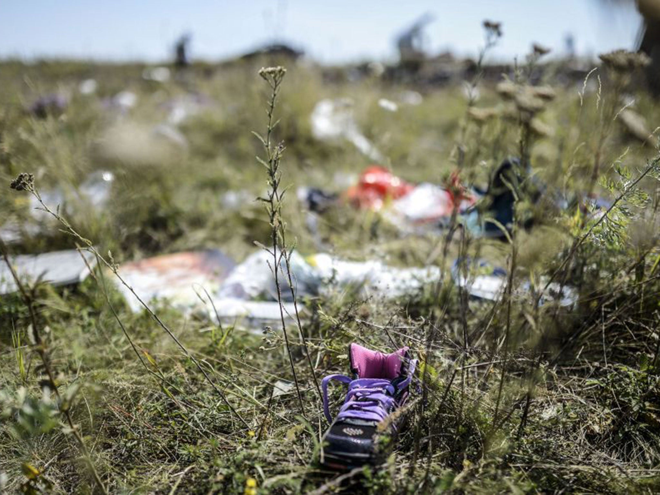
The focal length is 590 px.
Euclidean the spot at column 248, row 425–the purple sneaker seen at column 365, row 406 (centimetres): 13.2
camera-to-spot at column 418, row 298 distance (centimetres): 87.5
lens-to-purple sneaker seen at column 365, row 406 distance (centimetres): 62.3
